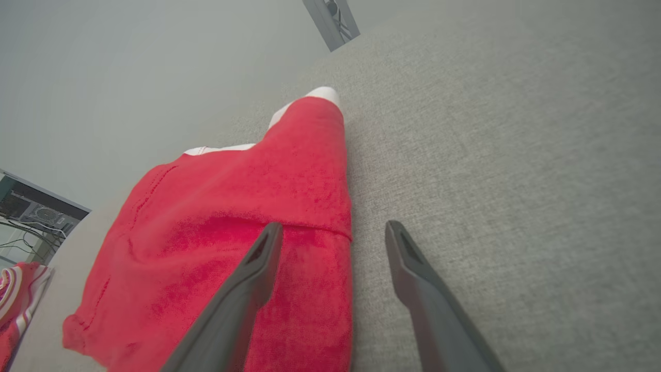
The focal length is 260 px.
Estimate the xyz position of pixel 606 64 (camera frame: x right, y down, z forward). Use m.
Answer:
(0.119, -0.060, 0.101)

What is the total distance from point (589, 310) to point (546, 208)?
3.4 centimetres

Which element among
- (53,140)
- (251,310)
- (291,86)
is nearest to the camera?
(251,310)

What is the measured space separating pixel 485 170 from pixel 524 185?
0.016m

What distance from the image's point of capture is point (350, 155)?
15.2 cm

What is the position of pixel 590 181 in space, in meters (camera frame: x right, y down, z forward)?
(0.090, -0.008, 0.084)

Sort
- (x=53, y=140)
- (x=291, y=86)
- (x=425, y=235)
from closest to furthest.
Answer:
(x=425, y=235)
(x=291, y=86)
(x=53, y=140)

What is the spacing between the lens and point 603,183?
8.1cm

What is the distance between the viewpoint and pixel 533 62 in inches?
4.78

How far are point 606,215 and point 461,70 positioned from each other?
107 millimetres

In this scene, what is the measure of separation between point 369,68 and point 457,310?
19.2 centimetres

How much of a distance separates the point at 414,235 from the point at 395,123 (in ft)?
0.240

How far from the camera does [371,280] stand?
0.106 meters

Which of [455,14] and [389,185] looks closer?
[389,185]

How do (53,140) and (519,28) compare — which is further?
(53,140)

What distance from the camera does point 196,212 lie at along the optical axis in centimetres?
12.5

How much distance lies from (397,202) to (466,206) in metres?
0.029

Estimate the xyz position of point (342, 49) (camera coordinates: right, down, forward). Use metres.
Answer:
(0.014, -0.160, 0.258)

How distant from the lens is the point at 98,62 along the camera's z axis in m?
0.506

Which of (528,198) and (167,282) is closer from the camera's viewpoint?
(528,198)

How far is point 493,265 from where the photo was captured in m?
0.087

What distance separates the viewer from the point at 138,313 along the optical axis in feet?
0.399

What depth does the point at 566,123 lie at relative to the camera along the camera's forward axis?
9.8 cm
